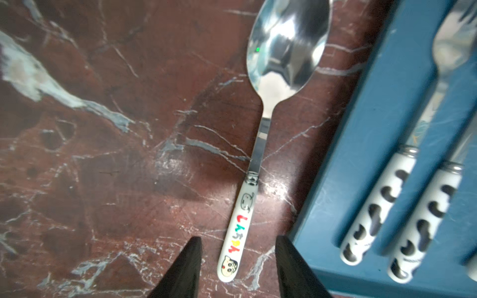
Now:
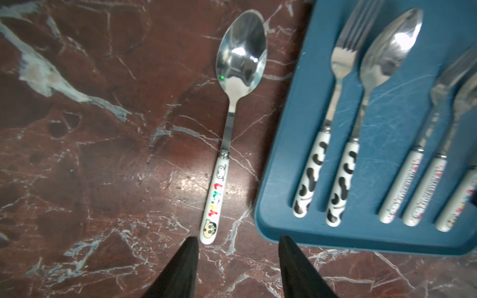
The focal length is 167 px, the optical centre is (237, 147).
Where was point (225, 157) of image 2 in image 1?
[253, 183]
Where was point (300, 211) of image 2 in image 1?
[353, 259]
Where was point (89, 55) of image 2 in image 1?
[79, 46]
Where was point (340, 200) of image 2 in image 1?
[417, 252]
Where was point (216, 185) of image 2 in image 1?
[239, 217]
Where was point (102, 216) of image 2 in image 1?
[107, 238]
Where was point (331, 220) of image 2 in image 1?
[397, 274]
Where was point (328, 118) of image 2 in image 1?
[414, 133]
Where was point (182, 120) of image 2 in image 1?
[198, 131]
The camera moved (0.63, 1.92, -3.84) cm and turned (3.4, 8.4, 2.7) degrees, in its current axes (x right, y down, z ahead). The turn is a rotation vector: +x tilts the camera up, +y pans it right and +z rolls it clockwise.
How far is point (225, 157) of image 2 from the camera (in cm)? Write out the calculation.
Same point in image 1: (253, 183)
Lens distortion: small
Without the rotation = (253, 183) rotated by (-3.4, -8.4, -2.7) degrees = (230, 193)
Disparity in y = 193 - 157 = 36 px
Pixels from centre = 193 - 147 = 46 px
Depth = (focal length * move down - pixels from centre * move ahead) / disparity = (167 * 1.92 - 46 * (-3.84)) / 36 = (320.64 - (-176.64)) / 36 = 497.28 / 36 = 13.8 cm
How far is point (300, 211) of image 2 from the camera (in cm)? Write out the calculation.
Same point in image 1: (353, 259)
Lens distortion: small, but non-square pixels can throw off triangulation
Depth ≈ 16.2 cm
